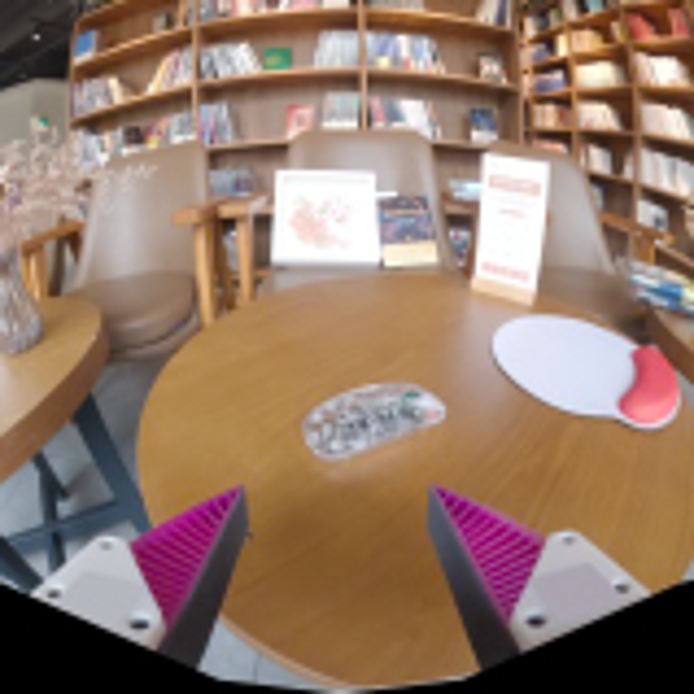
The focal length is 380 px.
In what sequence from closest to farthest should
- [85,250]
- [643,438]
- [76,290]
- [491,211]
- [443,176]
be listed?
[643,438] → [491,211] → [76,290] → [85,250] → [443,176]

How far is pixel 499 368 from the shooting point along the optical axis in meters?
0.385

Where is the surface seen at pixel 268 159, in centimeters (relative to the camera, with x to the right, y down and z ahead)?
(-45.5, -109.9, 201.4)

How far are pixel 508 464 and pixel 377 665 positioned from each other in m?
0.179

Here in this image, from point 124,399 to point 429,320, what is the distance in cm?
121.4

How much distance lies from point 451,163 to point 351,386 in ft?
7.080

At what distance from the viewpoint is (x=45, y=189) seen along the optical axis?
34.0cm

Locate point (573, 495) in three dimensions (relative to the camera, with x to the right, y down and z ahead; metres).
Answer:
(0.167, 0.109, 0.229)

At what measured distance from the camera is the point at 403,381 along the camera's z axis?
14.33 inches

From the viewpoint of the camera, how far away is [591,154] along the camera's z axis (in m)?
2.330

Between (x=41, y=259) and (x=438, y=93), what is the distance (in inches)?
85.69

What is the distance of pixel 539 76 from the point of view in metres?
2.650

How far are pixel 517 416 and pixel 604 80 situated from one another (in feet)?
10.157

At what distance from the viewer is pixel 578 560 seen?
80 mm

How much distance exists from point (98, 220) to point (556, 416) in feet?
4.413

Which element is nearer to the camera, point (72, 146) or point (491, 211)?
point (72, 146)

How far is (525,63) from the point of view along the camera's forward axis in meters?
2.779

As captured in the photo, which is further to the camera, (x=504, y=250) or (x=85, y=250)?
(x=85, y=250)

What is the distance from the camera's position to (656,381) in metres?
0.318

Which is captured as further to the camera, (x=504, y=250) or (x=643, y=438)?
(x=504, y=250)

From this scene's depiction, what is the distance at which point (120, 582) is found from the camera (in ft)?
0.235

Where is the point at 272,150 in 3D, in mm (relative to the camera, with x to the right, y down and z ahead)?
(-427, -1143, 1988)

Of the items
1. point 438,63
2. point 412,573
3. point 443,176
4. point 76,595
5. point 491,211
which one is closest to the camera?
point 76,595
